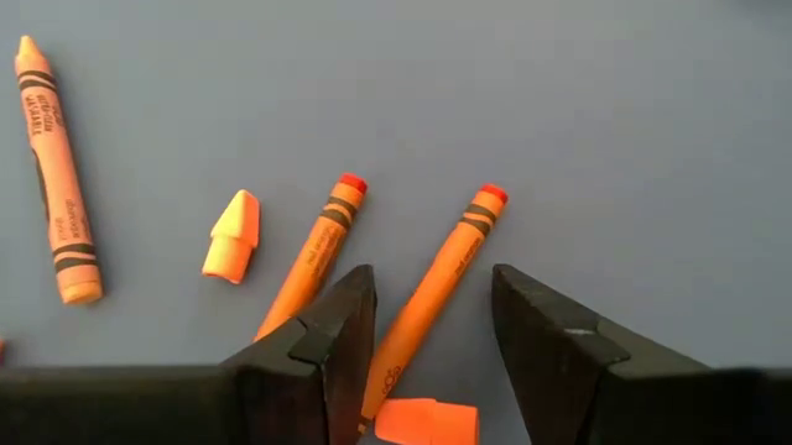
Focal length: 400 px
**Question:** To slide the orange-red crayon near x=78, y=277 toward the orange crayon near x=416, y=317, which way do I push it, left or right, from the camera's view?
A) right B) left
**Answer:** A

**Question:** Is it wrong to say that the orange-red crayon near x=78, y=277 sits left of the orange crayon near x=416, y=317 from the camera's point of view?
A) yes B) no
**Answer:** B

